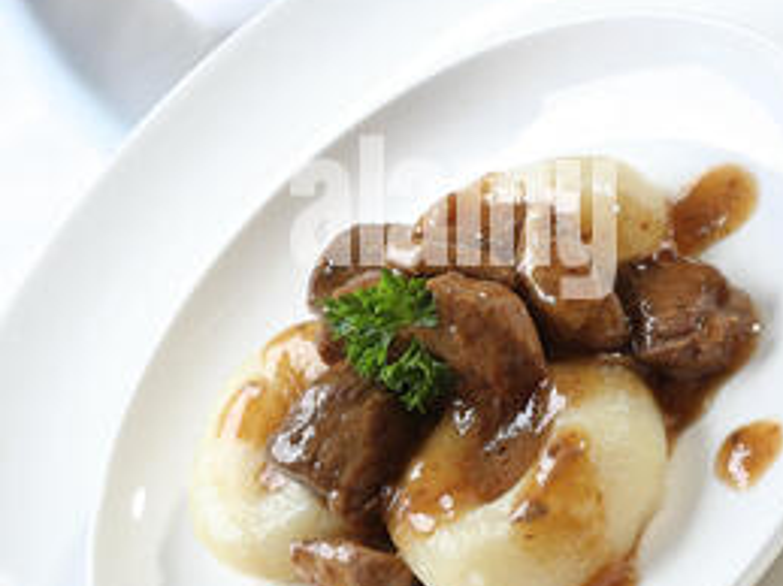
Operator: Let's figure out how wide the parsley garnish at x=382, y=333 is. (in meters) No need to be exact.
Robot: Roughly 0.03 metres
Operator: Teleop here, how wide is the braised meat piece at x=346, y=442 so I can set the jaws in meters? No need to be exact.
Robot: Roughly 0.04 metres
